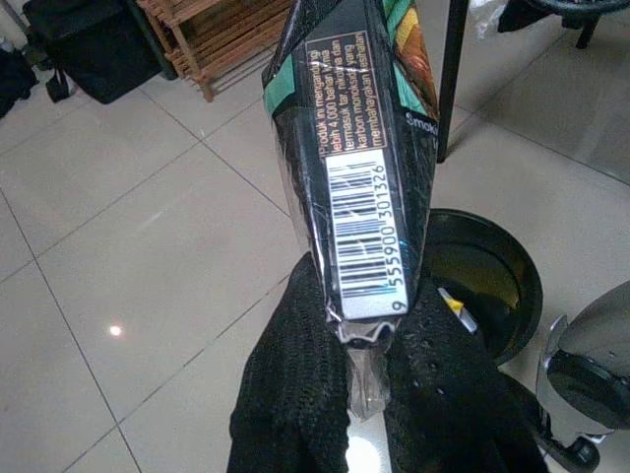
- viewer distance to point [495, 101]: 102 cm.
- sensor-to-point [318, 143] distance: 7 cm.
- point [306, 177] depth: 7 cm.
